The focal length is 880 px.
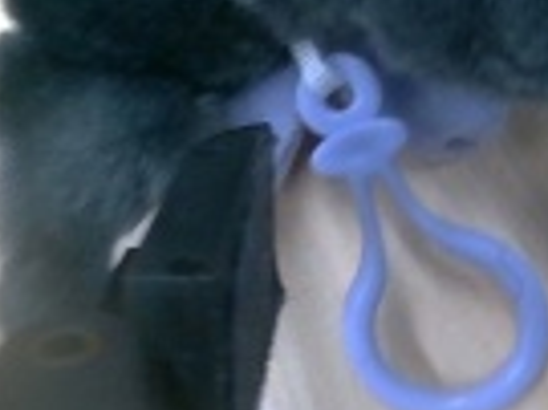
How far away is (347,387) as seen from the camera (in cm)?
12.8

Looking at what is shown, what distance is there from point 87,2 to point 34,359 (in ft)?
0.161

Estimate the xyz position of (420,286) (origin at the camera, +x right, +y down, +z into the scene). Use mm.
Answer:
(21, 12, 126)

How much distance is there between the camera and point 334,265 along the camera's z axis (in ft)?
0.427

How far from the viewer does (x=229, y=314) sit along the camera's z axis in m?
0.074

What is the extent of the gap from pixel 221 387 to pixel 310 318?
5.7 centimetres

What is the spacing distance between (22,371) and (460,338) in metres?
0.070

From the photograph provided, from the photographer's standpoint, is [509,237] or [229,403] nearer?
[229,403]

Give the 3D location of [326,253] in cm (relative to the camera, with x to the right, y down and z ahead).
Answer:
(0.8, 0.7, 13.1)

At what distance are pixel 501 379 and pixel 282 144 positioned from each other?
0.148 ft

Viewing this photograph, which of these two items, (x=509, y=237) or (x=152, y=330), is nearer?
(x=152, y=330)

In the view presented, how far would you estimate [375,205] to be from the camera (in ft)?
0.421

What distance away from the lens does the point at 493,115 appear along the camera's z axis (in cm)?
11.7

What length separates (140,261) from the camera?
0.076m

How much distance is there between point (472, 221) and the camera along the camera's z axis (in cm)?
12.4

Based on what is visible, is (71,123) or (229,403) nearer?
(229,403)

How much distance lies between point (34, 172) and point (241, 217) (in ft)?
0.142

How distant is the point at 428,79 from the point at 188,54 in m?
0.030

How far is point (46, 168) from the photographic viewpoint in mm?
114

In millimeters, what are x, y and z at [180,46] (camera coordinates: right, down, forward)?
(-11, -19, 108)

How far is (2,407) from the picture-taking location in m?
0.067
